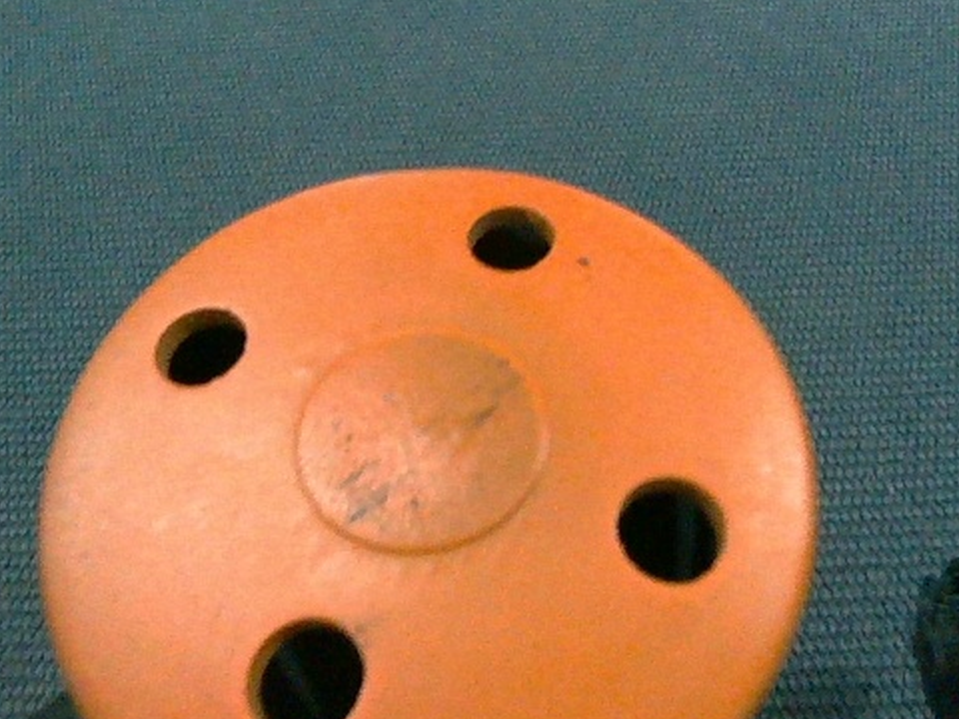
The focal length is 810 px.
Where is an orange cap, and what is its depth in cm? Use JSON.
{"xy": [428, 506], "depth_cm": 6.1}
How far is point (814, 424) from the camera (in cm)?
12.9
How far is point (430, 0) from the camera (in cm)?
20.7
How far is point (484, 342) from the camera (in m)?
0.066
